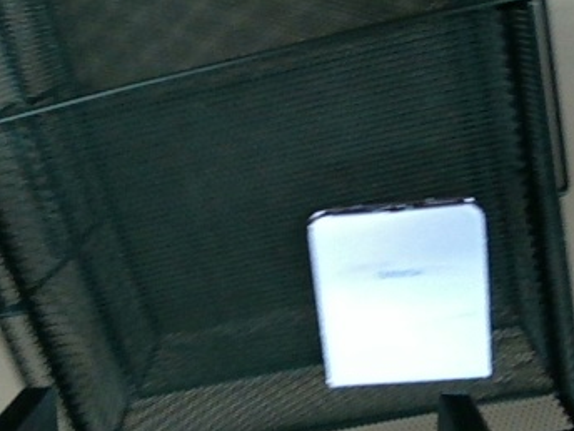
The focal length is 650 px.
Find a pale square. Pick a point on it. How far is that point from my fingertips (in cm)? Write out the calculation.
Where the fingertips would meet: pixel (253, 408), depth ≈ 16.4 cm
Pale square: pixel (401, 294), depth ≈ 28.1 cm
Ahead = object depth − fingertip depth = 28.1 − 16.4 = 11.7 cm
Right of the fingertips ≈ 5.7 cm
Down from the fingertips ≈ -0.7 cm
Distance = √(ahead² + right² + down²) = √(11.7² + 5.7² + (-0.7)²) = 13.0 cm
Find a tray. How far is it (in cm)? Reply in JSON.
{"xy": [59, 273], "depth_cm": 34.3}
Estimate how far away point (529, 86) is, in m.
0.262
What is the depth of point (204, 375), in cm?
41.9
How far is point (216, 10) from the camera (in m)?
0.387
